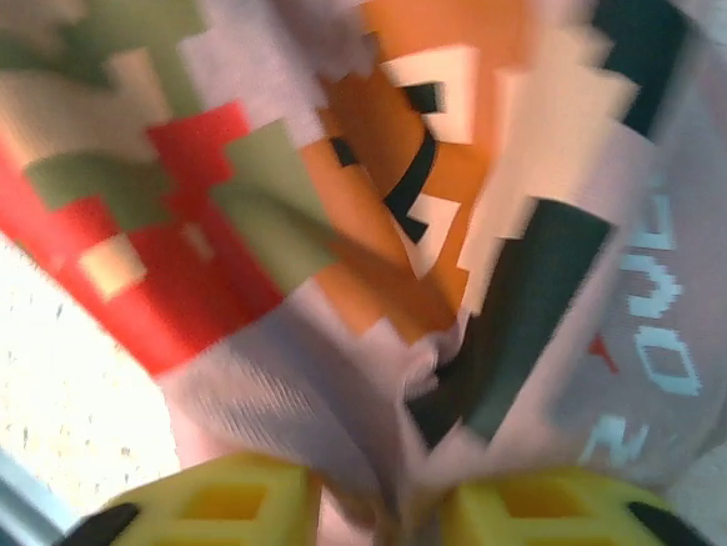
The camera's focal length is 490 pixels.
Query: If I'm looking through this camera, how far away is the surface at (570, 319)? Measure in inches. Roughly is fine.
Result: 3 inches
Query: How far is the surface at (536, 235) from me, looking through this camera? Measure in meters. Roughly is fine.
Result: 0.07 meters
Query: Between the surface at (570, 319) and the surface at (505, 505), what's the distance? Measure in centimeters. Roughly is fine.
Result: 3 centimeters
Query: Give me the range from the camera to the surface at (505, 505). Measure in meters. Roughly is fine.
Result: 0.07 meters
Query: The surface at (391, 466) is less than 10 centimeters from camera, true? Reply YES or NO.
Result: YES
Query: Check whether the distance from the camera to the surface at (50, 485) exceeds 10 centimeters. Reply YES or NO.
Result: YES
